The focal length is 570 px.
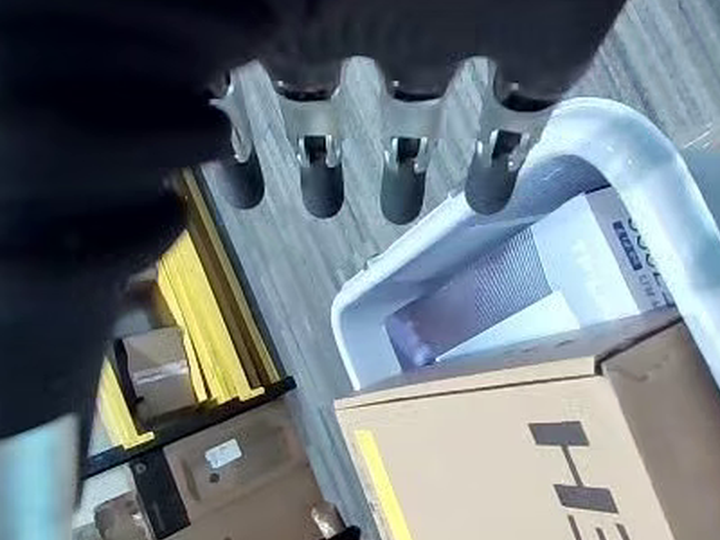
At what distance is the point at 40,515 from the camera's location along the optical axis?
2.53 inches

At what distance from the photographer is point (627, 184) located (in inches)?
13.23

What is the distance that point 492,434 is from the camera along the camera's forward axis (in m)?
0.393

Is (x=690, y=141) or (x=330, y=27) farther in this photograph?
(x=690, y=141)

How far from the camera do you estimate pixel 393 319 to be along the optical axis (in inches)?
25.52

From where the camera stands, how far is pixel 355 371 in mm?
641

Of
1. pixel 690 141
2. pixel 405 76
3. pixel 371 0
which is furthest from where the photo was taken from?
pixel 690 141

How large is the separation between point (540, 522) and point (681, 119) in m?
0.650

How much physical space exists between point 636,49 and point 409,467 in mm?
678

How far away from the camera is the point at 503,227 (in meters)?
0.461

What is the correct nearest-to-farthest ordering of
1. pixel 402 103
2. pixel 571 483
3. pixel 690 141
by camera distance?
1. pixel 402 103
2. pixel 571 483
3. pixel 690 141

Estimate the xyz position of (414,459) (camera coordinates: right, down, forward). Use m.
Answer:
(0.045, 0.162, 0.477)

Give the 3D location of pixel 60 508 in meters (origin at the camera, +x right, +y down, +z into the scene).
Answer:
(-0.037, 0.029, 0.067)

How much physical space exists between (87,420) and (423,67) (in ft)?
0.253

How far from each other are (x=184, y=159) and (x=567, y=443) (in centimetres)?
33.3

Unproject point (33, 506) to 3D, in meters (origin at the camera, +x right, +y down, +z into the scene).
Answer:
(-0.038, 0.027, 0.063)

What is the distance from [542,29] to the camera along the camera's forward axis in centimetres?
9.1

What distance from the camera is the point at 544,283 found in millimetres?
472

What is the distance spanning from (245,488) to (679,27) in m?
1.796

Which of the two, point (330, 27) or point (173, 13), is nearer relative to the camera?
point (173, 13)

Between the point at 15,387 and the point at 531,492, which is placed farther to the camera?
the point at 531,492

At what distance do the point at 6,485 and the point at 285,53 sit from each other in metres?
0.066

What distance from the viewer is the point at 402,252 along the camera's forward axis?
0.524 m
